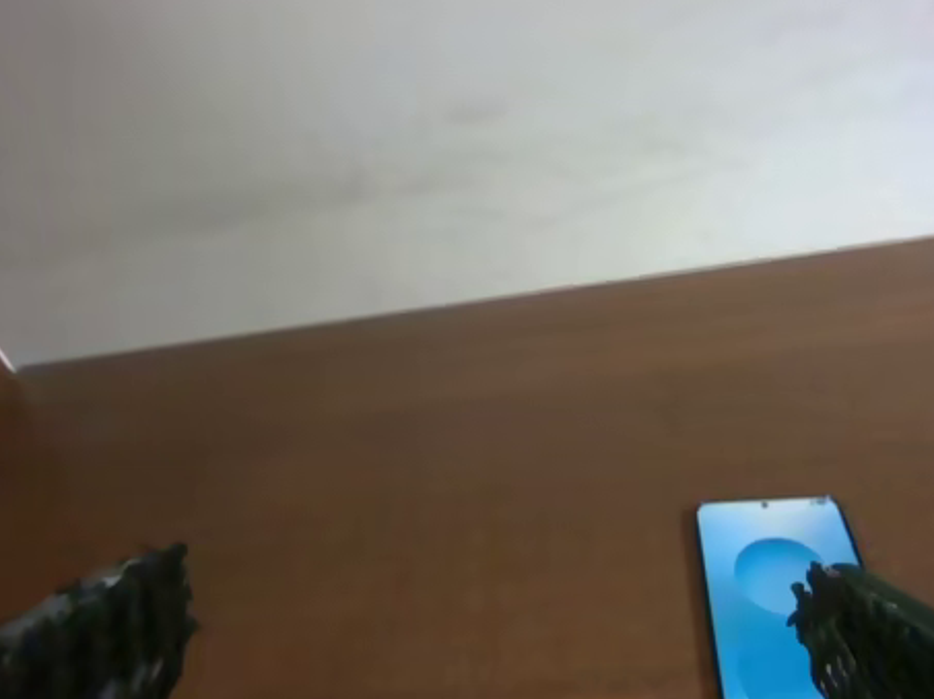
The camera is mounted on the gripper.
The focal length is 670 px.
Prompt: how much further forward from the jaw tips to the phone @ (770,537)
Response: 20.0 centimetres

Prompt: Left or right: which way must the jaws travel to line up with the phone @ (770,537)?
Response: Right

